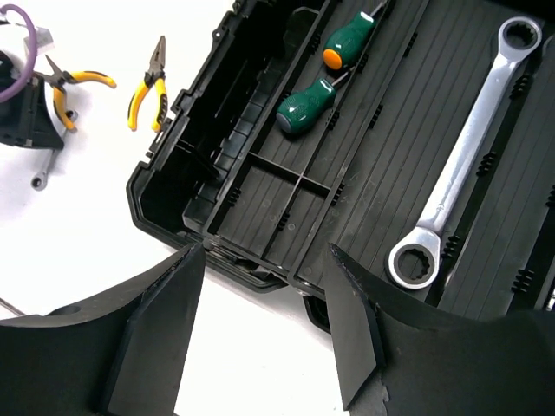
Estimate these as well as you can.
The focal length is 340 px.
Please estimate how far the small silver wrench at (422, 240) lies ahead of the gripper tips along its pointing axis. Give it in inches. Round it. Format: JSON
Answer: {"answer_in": 2}
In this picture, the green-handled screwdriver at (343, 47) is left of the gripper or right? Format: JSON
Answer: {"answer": "right"}
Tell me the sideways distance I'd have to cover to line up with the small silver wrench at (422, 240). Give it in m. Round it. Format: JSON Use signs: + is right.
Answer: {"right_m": 0.11}
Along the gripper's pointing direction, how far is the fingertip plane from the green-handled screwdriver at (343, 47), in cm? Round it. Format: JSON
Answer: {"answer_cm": 24}
